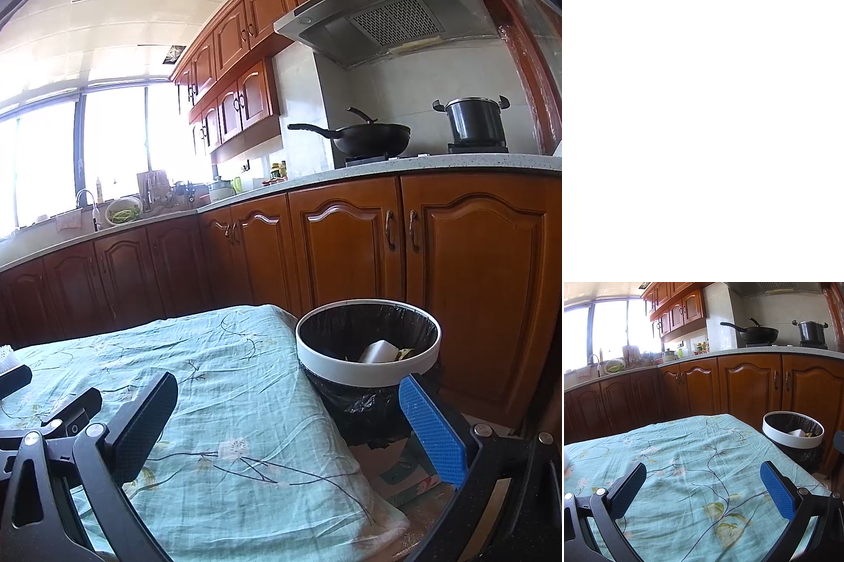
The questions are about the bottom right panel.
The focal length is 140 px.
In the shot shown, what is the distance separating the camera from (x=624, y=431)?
1.409 meters

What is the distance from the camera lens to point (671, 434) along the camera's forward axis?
43.8 cm

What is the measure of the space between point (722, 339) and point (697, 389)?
0.563 meters

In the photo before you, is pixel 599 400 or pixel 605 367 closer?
pixel 599 400

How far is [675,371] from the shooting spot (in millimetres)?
1310

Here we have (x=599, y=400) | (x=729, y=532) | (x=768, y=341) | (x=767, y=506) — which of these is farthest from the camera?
(x=599, y=400)

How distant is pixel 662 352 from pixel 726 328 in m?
1.128

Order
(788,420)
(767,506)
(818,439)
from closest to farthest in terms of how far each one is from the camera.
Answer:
1. (767,506)
2. (818,439)
3. (788,420)

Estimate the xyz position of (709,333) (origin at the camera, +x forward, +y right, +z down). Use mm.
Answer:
(1239, 57, -932)

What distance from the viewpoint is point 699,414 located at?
1274mm

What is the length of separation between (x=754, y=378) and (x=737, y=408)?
0.847 ft

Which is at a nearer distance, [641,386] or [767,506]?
[767,506]

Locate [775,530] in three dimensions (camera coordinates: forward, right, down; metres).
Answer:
(0.121, 0.096, 0.143)

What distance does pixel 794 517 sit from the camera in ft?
0.147

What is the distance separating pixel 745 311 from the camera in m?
1.048

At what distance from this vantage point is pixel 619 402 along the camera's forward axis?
1.307 meters

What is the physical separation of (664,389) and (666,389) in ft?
0.197

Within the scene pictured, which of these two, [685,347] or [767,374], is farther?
[685,347]

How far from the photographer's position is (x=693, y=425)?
490 mm

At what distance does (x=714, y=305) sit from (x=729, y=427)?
53.23 inches

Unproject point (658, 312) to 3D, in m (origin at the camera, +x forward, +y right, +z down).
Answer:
(1.511, -0.690, -1.667)

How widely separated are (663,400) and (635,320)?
1.635 meters

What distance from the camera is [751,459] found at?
0.911 ft
